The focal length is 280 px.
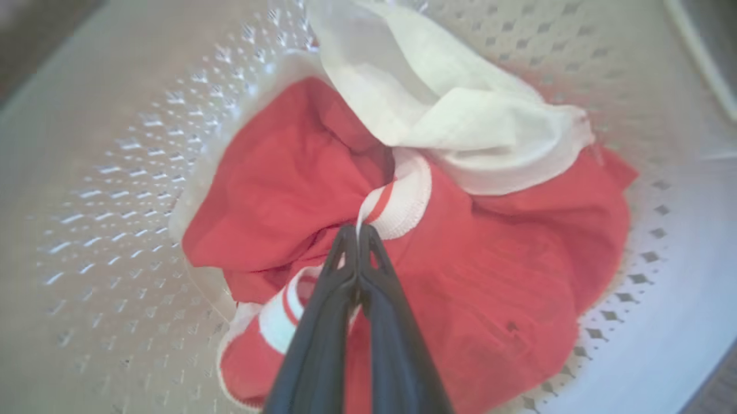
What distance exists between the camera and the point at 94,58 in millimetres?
197

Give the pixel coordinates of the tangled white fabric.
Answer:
(449, 110)

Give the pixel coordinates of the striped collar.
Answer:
(397, 201)

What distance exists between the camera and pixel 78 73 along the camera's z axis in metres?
0.196

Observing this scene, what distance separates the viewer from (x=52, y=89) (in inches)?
7.84
